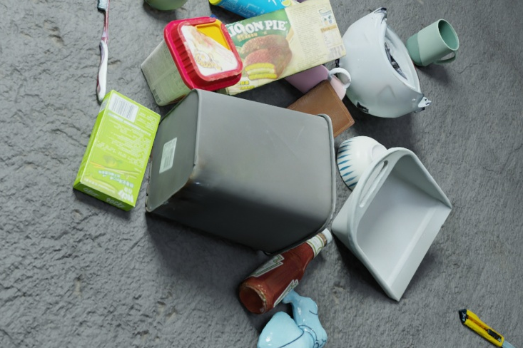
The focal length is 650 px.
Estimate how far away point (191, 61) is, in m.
0.948
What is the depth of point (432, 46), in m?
1.553
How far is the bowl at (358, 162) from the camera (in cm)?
127.8
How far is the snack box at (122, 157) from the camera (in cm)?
92.3
